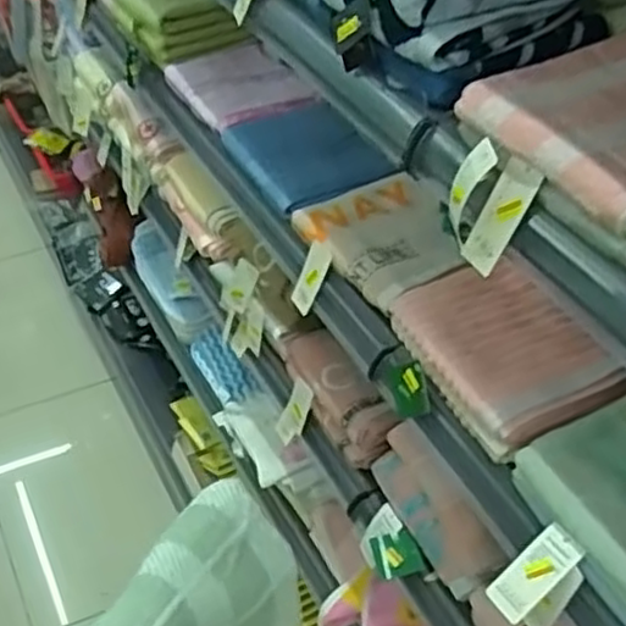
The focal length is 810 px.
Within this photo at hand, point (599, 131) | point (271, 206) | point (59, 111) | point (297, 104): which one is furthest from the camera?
point (59, 111)

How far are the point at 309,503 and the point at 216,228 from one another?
44.0cm

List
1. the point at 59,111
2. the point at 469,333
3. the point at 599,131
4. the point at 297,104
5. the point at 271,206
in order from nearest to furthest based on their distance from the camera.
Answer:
the point at 599,131
the point at 469,333
the point at 271,206
the point at 297,104
the point at 59,111

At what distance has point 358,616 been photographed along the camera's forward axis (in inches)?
43.35

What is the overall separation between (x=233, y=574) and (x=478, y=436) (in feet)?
1.116

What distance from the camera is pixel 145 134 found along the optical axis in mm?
1324

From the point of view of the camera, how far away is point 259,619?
454mm

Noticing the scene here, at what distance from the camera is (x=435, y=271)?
2.711 feet

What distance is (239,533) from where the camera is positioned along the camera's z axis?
43.1 centimetres

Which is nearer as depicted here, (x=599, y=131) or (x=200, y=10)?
(x=599, y=131)

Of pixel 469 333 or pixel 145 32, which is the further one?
pixel 145 32

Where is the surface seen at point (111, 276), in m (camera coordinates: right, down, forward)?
(-0.525, -0.094, 2.089)

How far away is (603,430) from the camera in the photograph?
0.665 metres

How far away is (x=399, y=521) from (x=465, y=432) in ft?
0.756

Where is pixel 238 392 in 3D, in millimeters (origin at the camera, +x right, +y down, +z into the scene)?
(-133, 142, 1425)

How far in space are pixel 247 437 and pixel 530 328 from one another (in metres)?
0.646

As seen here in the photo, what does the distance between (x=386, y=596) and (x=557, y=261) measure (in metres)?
0.702

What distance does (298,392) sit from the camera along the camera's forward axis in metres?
1.027

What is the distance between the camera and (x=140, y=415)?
211.2cm

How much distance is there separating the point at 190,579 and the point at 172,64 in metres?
0.933

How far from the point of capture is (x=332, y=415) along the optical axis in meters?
0.996

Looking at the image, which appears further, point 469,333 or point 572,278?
point 469,333

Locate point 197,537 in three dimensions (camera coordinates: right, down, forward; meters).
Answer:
(-0.062, 0.120, 0.422)
